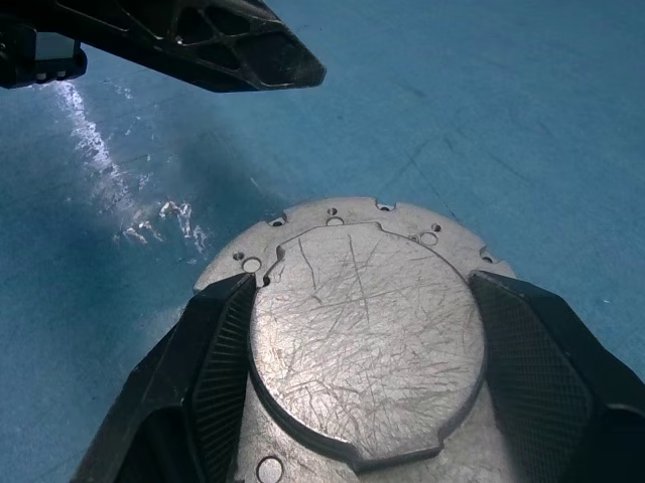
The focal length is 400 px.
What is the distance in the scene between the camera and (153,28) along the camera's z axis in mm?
94

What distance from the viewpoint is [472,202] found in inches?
6.84

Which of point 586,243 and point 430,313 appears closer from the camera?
point 430,313

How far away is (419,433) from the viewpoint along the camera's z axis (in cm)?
7.7

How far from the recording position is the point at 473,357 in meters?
0.088

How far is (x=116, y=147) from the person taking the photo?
18.7cm

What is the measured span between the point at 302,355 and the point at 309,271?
0.023 meters

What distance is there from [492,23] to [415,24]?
5.4cm

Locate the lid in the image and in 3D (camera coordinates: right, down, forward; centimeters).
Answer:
(365, 333), at (1.1, 2.1, 9.1)

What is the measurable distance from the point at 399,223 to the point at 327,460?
66 mm

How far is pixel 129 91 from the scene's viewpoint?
0.695ft

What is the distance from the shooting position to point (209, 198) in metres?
0.170

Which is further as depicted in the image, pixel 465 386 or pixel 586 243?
pixel 586 243

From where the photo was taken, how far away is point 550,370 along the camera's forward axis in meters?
0.069

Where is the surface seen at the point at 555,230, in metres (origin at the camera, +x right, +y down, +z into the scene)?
(0.099, -0.004, 0.166)

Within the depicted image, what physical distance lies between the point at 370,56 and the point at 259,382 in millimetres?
214

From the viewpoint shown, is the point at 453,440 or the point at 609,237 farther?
the point at 609,237

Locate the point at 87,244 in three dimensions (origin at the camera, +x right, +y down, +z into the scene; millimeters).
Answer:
(-90, 1, 154)
